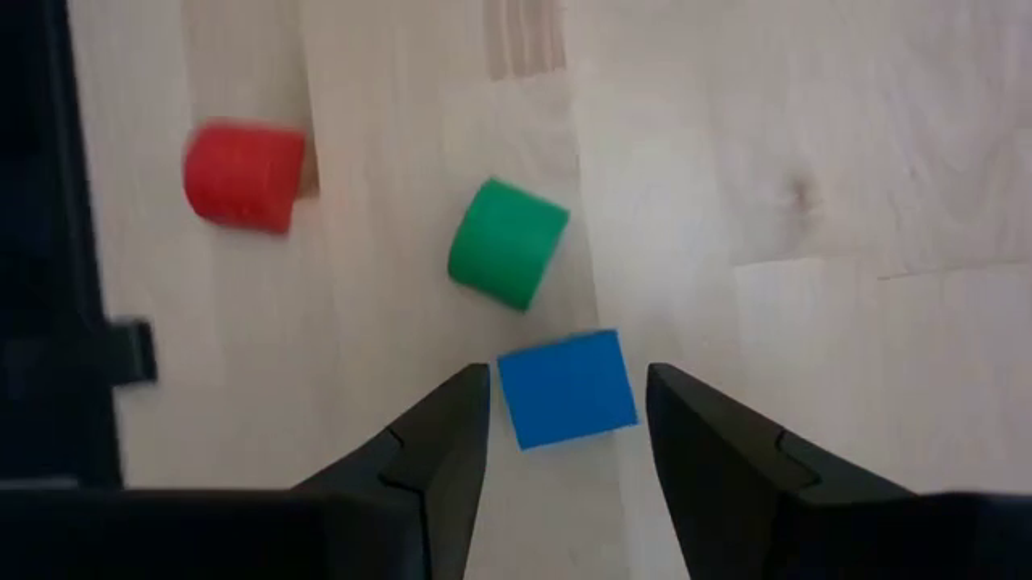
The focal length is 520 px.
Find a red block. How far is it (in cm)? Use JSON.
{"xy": [245, 158], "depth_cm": 17.1}
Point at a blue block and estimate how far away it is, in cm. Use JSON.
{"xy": [565, 377], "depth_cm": 15.8}
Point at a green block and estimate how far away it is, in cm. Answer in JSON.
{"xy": [513, 223], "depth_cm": 16.3}
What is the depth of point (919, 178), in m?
0.17
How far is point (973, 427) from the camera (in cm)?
16.7
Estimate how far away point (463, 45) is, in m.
0.18
